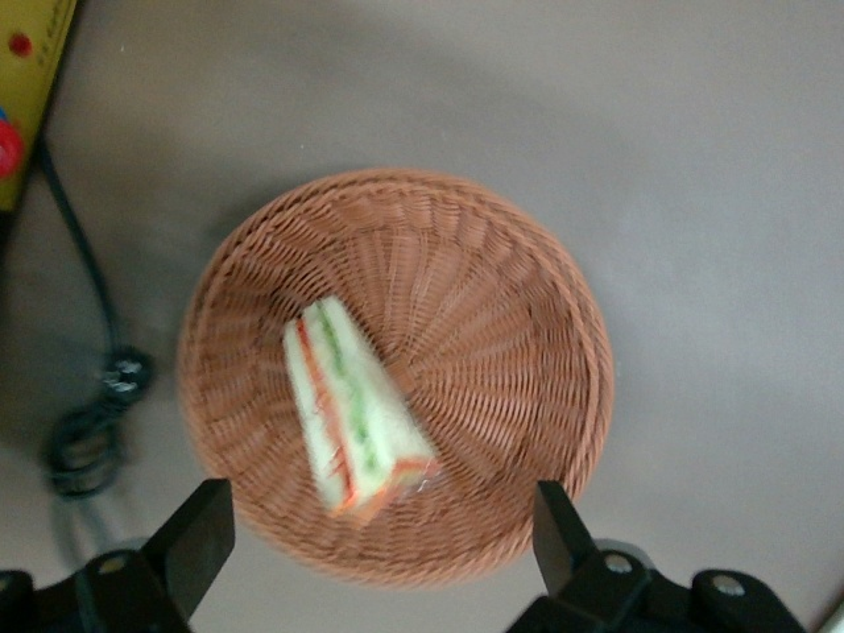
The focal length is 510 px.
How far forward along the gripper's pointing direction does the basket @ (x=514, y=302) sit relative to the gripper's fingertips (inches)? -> 8.2 in more.
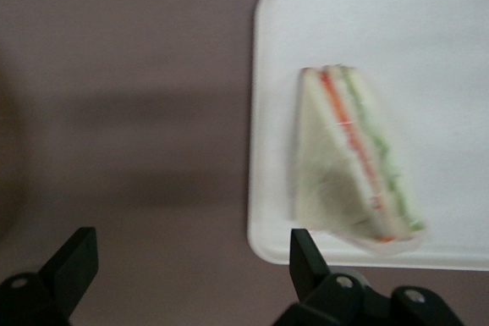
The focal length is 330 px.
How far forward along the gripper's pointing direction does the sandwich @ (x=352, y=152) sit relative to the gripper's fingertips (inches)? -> 5.4 in more.
